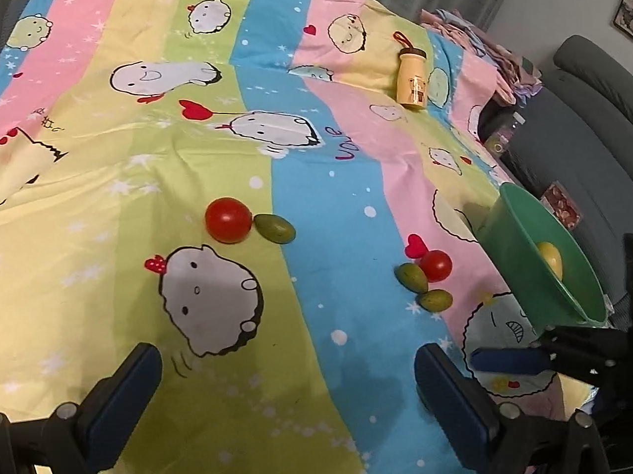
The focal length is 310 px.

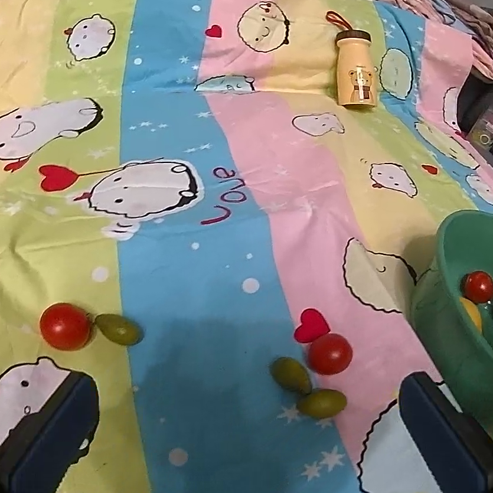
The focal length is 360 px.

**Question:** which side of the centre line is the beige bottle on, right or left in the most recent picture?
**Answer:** right

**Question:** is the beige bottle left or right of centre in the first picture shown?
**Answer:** right

